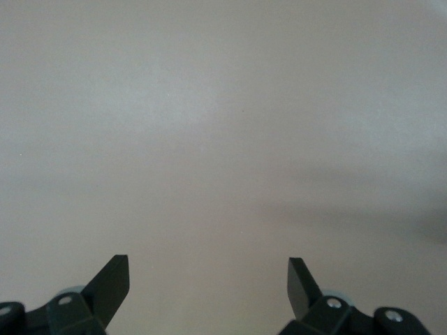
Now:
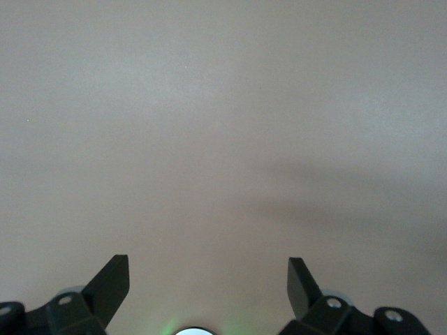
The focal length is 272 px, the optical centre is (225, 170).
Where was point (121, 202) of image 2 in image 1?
[112, 230]
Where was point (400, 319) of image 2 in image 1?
on the gripper
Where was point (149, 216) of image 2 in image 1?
[139, 243]
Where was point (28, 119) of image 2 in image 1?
[19, 154]
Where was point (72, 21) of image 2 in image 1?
[58, 59]
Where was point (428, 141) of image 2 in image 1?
[420, 154]
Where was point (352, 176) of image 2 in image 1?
[343, 194]
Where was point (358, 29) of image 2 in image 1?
[337, 47]
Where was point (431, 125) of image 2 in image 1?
[422, 138]
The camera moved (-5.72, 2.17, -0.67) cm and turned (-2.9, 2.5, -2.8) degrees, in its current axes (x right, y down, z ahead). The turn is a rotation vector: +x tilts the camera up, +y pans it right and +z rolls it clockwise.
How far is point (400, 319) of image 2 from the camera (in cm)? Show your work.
In image 1: it moves with the camera, so can't triangulate
Depth by eye ≈ 9.4 cm
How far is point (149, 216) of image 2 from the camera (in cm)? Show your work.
In image 1: (139, 243)
Lens distortion: small
Corrected for the turn = (139, 243) rotated by (2.9, -2.5, 2.8) degrees = (124, 225)
Parallax in x = 124 - 149 = -25 px
Pixels from centre = 124 - 225 = -101 px
Depth = (focal length × move right - pixels from centre × move ahead) / parallax = (272 × (-5.72) - (-101) × (-0.67)) / (-25) = (-1555.84 - 67.67) / (-25) = -1623.51 / (-25) = 64.9 cm
